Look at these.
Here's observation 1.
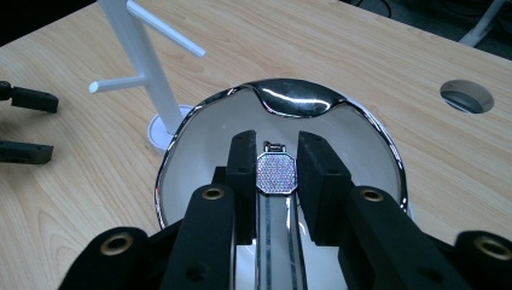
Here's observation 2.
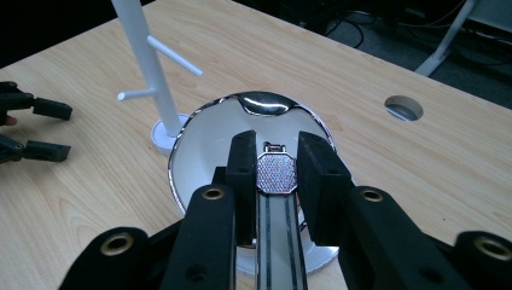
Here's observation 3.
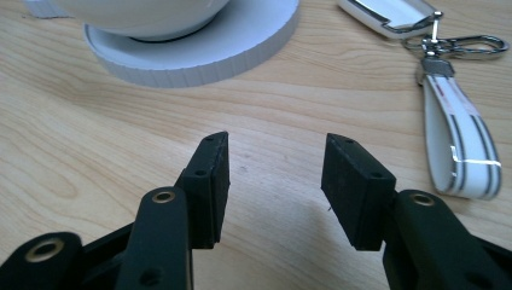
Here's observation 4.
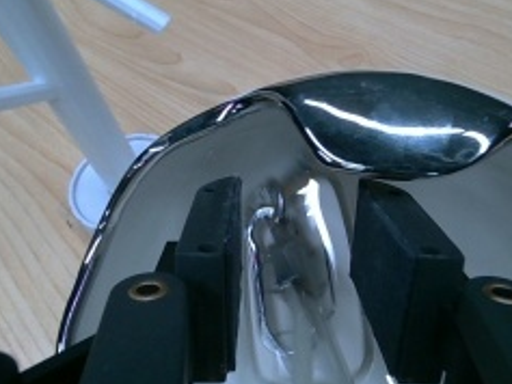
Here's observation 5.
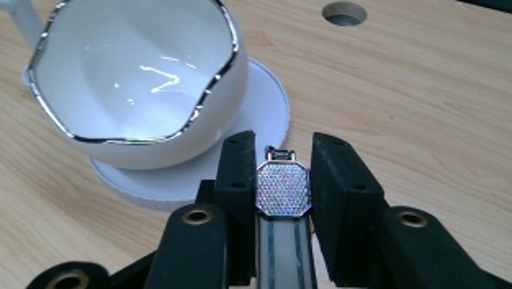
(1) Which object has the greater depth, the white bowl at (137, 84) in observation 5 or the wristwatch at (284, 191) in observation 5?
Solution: The white bowl.
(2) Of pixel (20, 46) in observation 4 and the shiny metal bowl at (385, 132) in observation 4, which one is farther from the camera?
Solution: Pixel (20, 46) in observation 4.
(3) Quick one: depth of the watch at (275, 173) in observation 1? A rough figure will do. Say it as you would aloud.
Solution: One hundred three millimetres.
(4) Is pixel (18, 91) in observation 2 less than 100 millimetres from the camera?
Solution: No.
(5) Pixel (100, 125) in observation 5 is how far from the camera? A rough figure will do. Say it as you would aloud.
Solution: Two hundred sixty-four millimetres.
